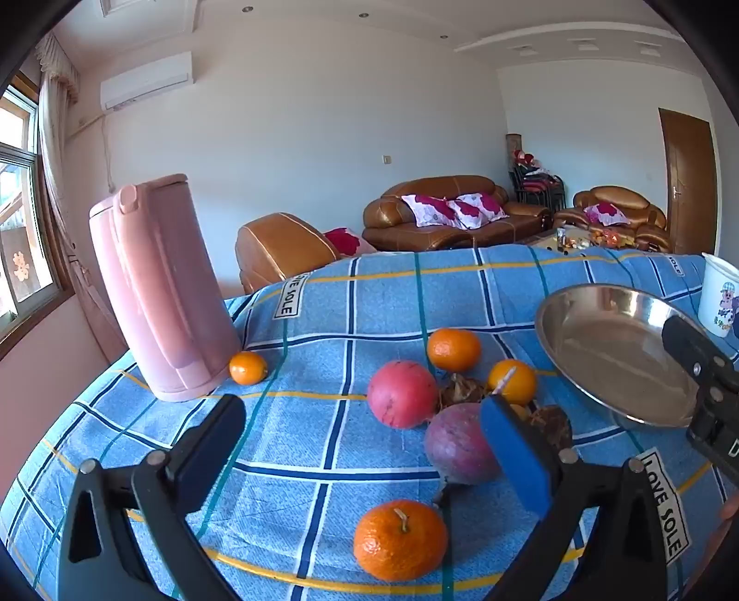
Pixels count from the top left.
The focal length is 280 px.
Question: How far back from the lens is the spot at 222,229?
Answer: Looks like 2010 millimeters.

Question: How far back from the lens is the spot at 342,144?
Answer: Looks like 2284 millimeters.

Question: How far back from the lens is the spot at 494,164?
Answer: Looks like 3325 millimeters.

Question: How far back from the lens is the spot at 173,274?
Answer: Looks like 219 millimeters.

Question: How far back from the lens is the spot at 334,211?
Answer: Looks like 2459 millimeters.

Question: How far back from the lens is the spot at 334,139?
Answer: Looks like 2229 millimeters.

